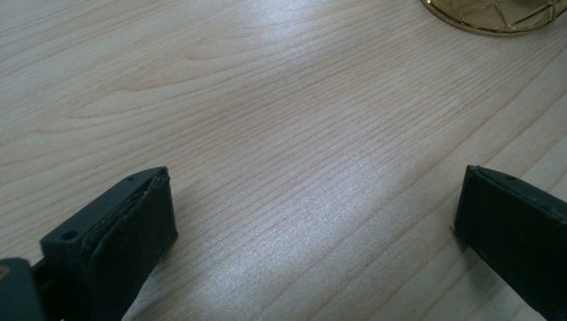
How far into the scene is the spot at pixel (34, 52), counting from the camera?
approximately 131 millimetres
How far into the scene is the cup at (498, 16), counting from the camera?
approximately 134 millimetres
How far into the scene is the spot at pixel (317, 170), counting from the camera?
approximately 106 millimetres
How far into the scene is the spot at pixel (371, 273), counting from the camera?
approximately 91 millimetres
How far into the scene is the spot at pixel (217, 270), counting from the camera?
approximately 92 millimetres
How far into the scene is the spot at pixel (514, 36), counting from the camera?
approximately 135 millimetres
